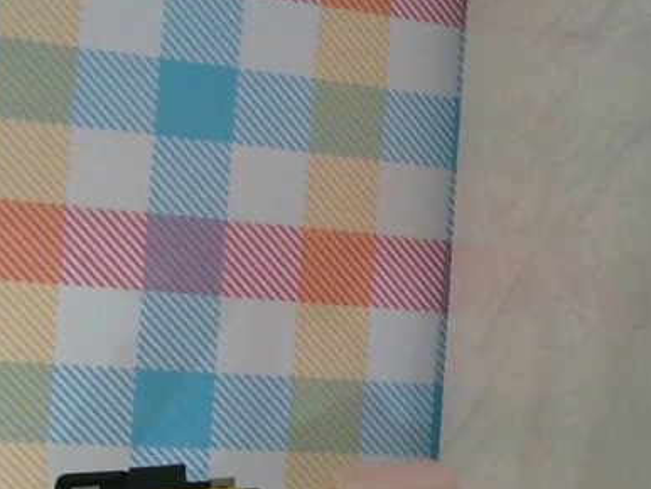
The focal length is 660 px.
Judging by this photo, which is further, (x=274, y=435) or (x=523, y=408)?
(x=274, y=435)

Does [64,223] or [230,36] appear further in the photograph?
[230,36]

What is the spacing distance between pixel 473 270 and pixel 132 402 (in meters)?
0.399

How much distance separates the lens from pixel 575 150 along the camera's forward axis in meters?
0.487

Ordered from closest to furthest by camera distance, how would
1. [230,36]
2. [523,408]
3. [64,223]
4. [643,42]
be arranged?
[643,42] < [523,408] < [64,223] < [230,36]

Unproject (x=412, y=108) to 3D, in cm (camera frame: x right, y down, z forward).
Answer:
(10.6, -16.2, 81.4)

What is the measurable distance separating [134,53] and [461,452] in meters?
0.561

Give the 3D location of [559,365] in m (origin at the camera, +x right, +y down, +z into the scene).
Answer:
(0.173, 0.089, 0.476)

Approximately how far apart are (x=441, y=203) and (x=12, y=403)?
53.6cm

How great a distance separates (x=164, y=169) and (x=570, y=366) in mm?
497

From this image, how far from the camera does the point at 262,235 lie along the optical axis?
0.773m

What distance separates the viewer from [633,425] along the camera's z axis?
1.247 feet

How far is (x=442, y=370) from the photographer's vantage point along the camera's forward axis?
79.2cm

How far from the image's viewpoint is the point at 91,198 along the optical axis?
0.747m

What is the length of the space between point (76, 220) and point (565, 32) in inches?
20.76

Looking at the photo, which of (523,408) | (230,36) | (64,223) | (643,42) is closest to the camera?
(643,42)

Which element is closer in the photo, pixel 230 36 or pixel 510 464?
pixel 510 464

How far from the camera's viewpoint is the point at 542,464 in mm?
482

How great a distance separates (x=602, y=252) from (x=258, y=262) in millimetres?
424

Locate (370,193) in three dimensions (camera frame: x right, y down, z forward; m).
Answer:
(0.054, -0.060, 0.797)

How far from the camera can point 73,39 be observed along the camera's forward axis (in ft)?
2.495

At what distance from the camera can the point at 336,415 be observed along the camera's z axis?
2.514ft

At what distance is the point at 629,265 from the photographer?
1.327 ft
